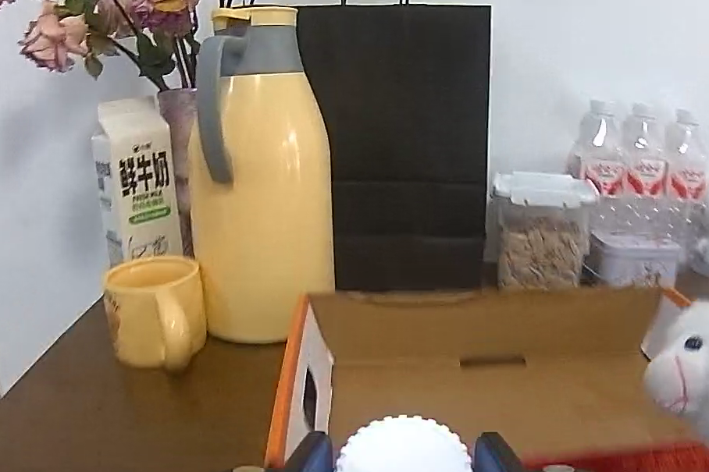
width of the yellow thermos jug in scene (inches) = 5.2
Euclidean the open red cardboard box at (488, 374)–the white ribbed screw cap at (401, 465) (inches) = 14.1
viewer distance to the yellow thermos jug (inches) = 19.6
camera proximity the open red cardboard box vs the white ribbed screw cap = white ribbed screw cap
